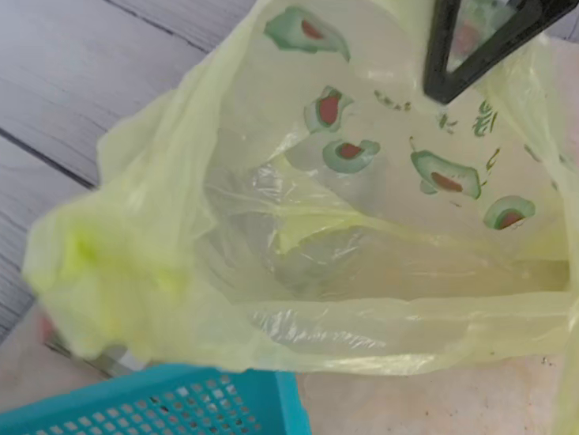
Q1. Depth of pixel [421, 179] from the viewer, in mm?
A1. 345 millimeters

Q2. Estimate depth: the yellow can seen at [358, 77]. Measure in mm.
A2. This photo doesn't show any yellow can.

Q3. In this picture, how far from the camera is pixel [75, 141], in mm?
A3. 621 millimeters

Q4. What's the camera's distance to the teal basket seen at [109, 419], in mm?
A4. 401 millimeters

